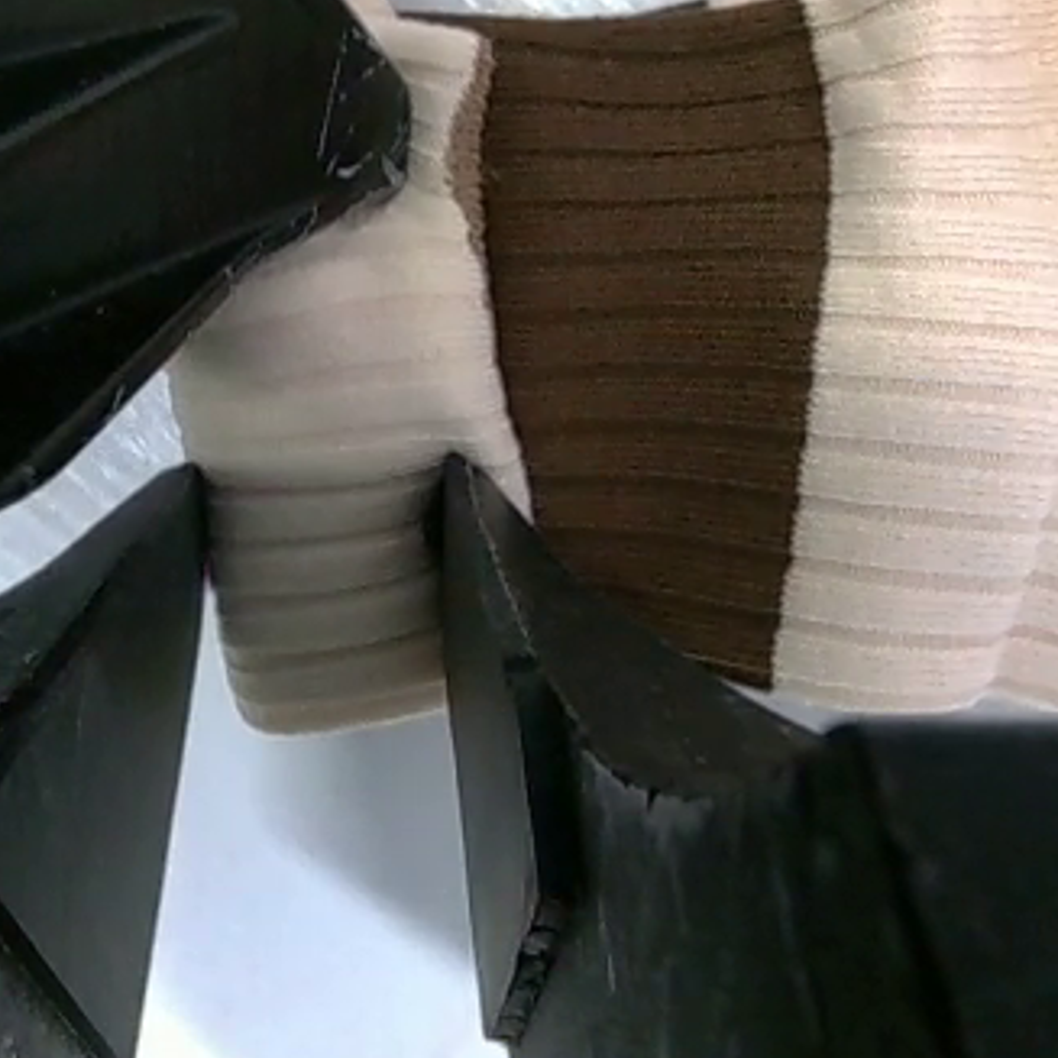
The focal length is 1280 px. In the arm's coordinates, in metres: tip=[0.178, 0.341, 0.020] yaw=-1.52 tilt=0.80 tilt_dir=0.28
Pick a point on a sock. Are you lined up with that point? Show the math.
Sock: pixel (926, 286)
Going straight down, the gripper lands at: (320, 500)
Error right in the picture ≈ 0.064 m
Error up in the picture ≈ 0.026 m
Picture right, in the arm's axes = (cos(yaw), sin(yaw)) = (cos(-1.52), sin(-1.52)) = (0.051, -0.999)
Picture up, in the arm's axes = (-sin(yaw), cos(yaw)) = (0.999, 0.051)
Move = error right × picture right + error up × picture up = 0.064 × (0.051, -0.999) + 0.026 × (0.999, 0.051) = (0.029, -0.063) m
New position = tip + move = (0.178, 0.341) + (0.029, -0.063) = (0.207, 0.278) m
Length of the move = √(0.029² + (-0.063)²) = 0.069 m
Lined up (within 0.02 m)? 0.069 ≥ 0.02, so no
